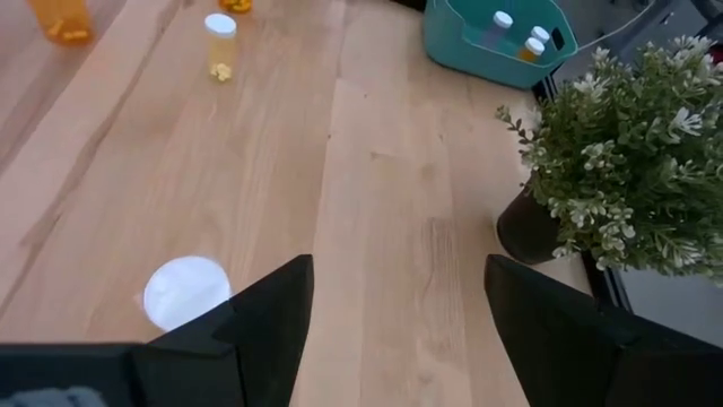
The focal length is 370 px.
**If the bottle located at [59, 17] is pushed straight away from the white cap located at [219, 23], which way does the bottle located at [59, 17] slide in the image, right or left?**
Left

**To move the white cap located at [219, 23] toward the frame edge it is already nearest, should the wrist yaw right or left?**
Right

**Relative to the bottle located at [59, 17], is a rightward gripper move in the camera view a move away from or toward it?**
Away from

